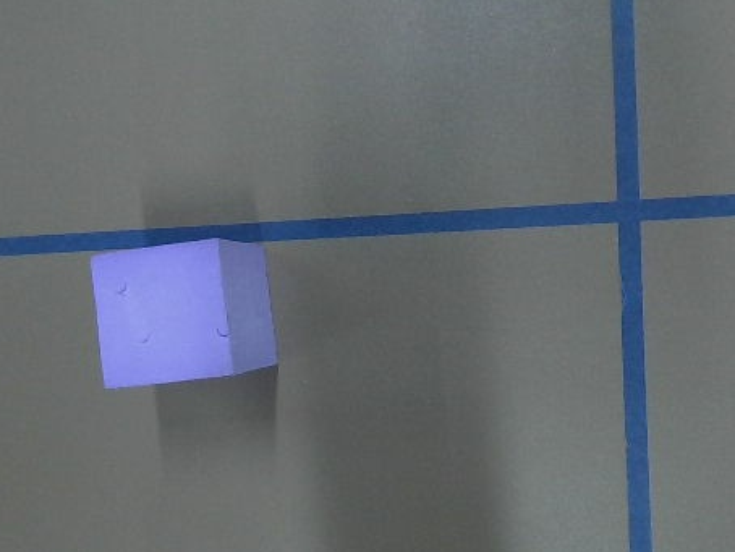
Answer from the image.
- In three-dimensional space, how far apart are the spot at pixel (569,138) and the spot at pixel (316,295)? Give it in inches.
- It comes to 5.7 in.
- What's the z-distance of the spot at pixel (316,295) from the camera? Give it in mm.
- It's about 380 mm away.
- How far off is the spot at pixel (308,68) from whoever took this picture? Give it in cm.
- It's about 38.4 cm away.
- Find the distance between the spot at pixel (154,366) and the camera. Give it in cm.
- About 33.0 cm from the camera.
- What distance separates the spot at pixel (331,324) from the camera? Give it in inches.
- Roughly 14.9 in.
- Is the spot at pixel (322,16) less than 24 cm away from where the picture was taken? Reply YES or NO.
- NO.
